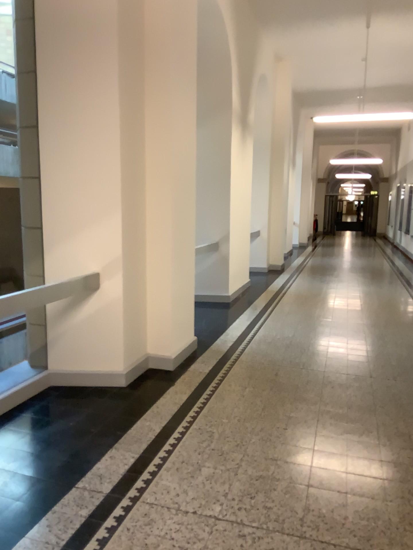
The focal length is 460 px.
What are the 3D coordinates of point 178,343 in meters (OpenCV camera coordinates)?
(-0.28, 0.69, 4.49)

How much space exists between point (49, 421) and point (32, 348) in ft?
2.61

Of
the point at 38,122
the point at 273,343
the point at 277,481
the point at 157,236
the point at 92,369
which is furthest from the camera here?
the point at 273,343

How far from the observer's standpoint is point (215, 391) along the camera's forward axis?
373cm

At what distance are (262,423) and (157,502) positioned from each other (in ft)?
3.55

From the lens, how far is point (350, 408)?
3438 mm

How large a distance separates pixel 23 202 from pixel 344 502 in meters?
3.09

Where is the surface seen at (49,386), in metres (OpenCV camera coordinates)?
(-1.29, 0.93, 3.72)

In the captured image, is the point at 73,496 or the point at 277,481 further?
the point at 277,481

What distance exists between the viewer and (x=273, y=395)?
144 inches

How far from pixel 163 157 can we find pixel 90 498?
2.79 m

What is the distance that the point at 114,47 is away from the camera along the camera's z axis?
3.42m

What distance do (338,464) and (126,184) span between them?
254 cm

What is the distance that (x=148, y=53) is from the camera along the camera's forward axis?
3.84 metres

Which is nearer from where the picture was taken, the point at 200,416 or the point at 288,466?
the point at 288,466

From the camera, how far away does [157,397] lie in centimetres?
360

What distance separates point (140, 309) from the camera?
400 centimetres

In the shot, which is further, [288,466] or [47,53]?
[47,53]

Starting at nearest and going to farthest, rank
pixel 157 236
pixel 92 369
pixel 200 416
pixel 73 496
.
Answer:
1. pixel 73 496
2. pixel 200 416
3. pixel 92 369
4. pixel 157 236

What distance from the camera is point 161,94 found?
3.97 metres

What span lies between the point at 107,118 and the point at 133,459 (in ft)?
8.03

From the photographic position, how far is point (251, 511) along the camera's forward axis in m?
2.26

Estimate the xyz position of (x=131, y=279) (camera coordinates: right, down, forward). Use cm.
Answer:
(-64, 5, 382)
